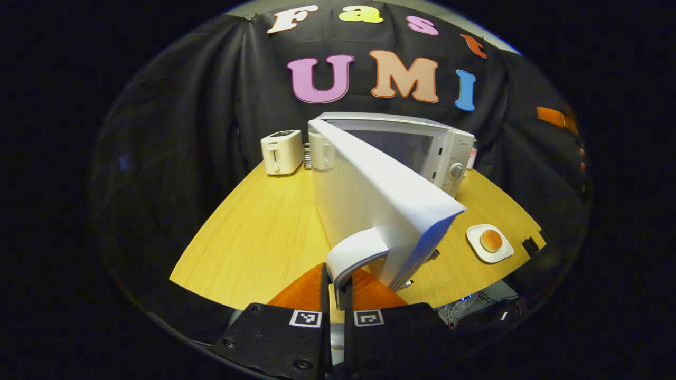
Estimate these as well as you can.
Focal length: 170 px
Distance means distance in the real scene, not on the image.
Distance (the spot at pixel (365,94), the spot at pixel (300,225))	69.9 cm
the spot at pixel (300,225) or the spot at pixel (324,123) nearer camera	The spot at pixel (324,123)
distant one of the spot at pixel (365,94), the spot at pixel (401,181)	The spot at pixel (365,94)
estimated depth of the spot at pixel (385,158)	13.2 cm
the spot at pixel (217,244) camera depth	30.7 cm
